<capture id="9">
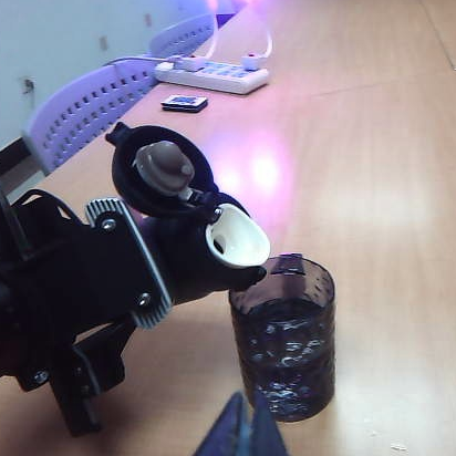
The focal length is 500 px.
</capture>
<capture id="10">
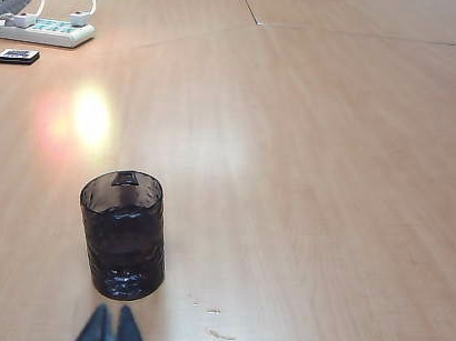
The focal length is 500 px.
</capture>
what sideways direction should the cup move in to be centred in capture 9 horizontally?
left
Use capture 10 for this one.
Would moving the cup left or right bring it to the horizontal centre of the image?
right
